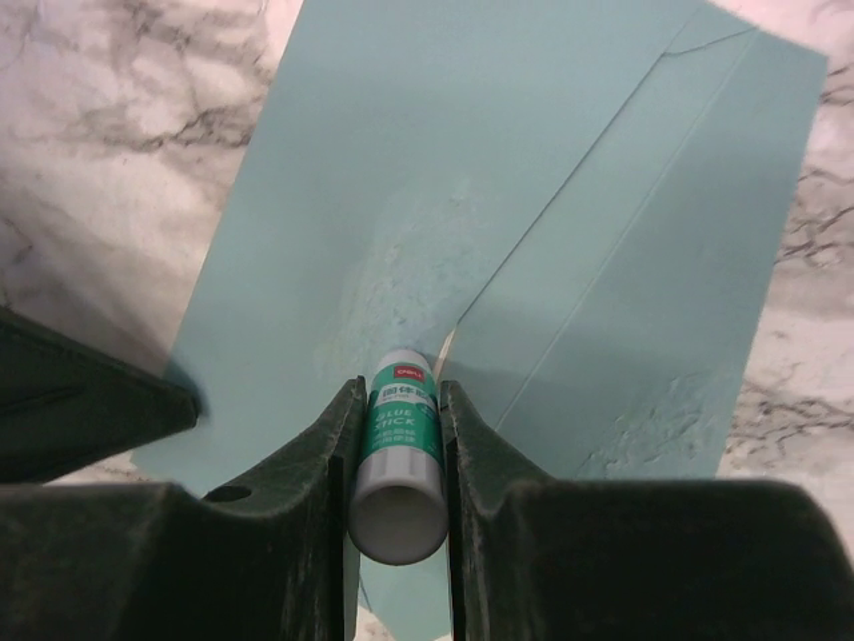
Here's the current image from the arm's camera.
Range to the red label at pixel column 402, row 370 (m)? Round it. approximately 0.14 m
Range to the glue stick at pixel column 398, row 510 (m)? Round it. approximately 0.10 m
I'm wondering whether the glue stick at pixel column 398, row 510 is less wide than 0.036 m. yes
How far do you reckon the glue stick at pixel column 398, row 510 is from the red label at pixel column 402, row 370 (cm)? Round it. approximately 5 cm
